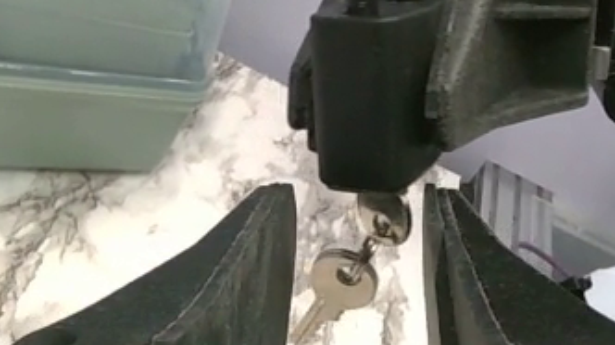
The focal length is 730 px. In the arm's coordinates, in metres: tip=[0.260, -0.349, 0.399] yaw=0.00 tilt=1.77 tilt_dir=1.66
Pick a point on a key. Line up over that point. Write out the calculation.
Key: at (341, 275)
Going straight down, the gripper lands at: (358, 204)
Gap right in the picture ≈ 0.002 m
Gap up in the picture ≈ -0.008 m
Picture right, in the arm's axes = (cos(yaw), sin(yaw)) = (cos(0.00), sin(0.00)) = (1.000, 0.000)
Picture up, in the arm's axes = (-sin(yaw), cos(yaw)) = (0.000, 1.000)
Move = gap right * picture right + gap up * picture up = 0.002 * (1.000, 0.000) + (-0.008) * (0.000, 1.000) = (0.002, -0.008) m
Goal = tip + move = (0.260, -0.349) + (0.002, -0.008) = (0.262, -0.357) m
Length of the move = sqrt(0.002^2 + (-0.008)^2) = 0.008 m
Already lined up (within 0.02 m)? 0.008 < 0.02, so yes
